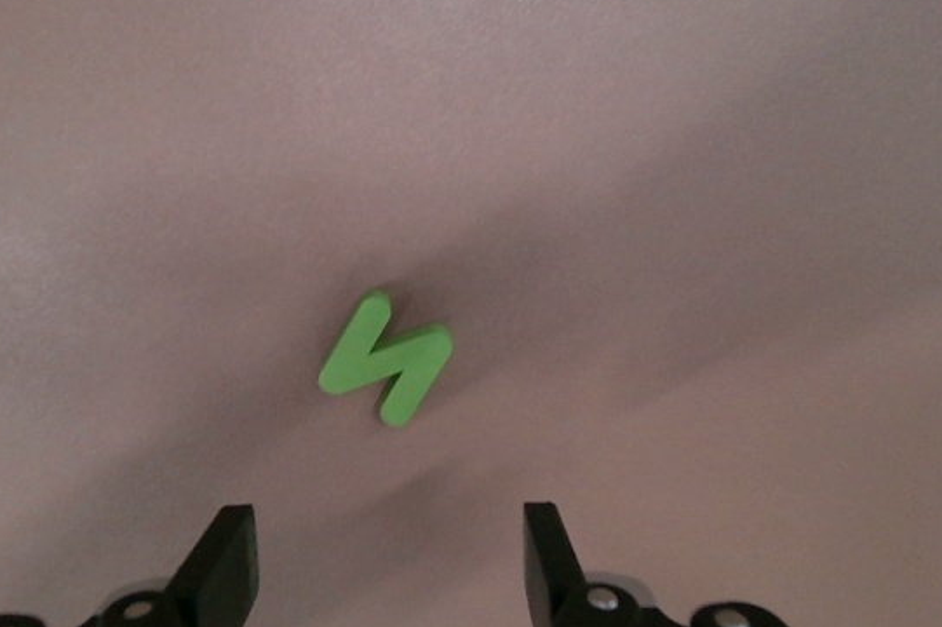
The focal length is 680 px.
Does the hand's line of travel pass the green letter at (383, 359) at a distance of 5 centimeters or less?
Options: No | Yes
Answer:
Yes
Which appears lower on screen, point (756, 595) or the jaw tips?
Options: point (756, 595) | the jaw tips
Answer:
point (756, 595)
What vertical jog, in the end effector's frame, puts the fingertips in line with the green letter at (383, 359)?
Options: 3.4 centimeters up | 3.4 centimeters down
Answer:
3.4 centimeters up
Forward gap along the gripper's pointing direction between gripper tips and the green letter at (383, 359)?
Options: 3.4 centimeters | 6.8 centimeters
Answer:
3.4 centimeters
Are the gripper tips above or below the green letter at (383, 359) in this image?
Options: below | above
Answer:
below
